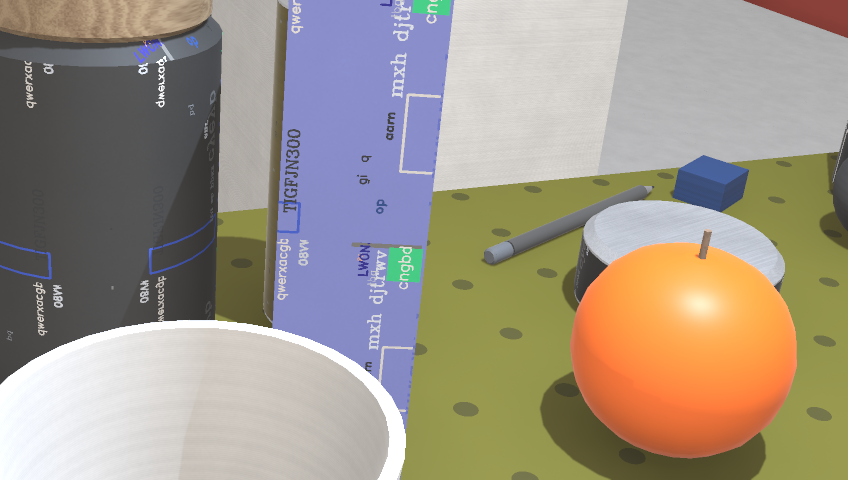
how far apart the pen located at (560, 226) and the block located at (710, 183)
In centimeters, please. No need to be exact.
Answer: Around 10 centimetres.
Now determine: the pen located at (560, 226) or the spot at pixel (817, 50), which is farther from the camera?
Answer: It's the spot at pixel (817, 50).
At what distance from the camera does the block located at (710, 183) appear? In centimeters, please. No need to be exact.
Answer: The camera is 61 centimetres from the block located at (710, 183).
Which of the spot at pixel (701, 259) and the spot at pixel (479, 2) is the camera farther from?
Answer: The spot at pixel (479, 2), I'd say.
